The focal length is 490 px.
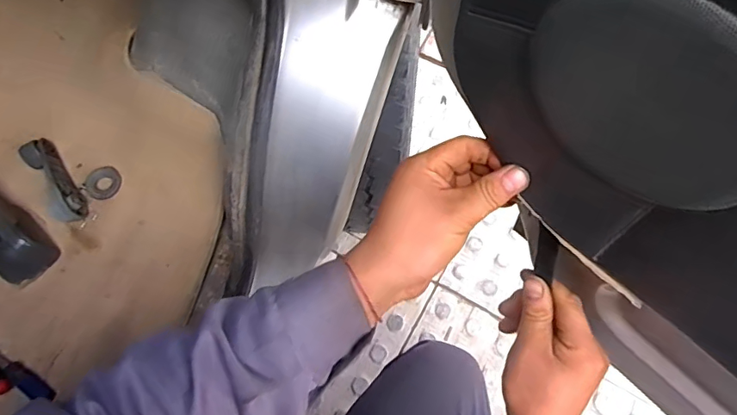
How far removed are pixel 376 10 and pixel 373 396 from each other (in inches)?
19.32

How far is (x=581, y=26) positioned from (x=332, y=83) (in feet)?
0.753

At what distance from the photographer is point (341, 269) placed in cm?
35.1

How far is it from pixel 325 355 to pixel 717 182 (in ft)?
0.848

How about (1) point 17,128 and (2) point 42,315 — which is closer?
(2) point 42,315

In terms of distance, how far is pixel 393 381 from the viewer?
0.675 metres

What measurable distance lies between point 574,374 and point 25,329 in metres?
0.526

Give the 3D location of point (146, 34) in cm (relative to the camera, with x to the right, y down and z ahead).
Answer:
(-24.1, -18.9, 52.0)

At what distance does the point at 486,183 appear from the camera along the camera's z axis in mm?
351

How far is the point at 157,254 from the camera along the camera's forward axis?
536 millimetres

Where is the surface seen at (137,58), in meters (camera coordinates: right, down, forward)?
(-0.264, -0.170, 0.548)

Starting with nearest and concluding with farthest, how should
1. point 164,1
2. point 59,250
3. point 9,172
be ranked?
1. point 164,1
2. point 59,250
3. point 9,172

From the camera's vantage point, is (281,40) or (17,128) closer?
(281,40)

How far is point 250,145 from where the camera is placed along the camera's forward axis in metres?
0.415

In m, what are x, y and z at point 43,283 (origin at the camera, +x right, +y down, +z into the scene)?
(-0.347, 0.080, 0.531)

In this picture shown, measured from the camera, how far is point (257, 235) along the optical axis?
0.481m

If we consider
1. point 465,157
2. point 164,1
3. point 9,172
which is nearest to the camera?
point 465,157

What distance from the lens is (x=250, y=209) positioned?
0.461 m

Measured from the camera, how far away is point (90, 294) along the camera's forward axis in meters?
0.525

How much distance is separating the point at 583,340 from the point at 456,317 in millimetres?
547

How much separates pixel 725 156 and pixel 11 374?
61.1 cm

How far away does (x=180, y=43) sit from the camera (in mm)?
480
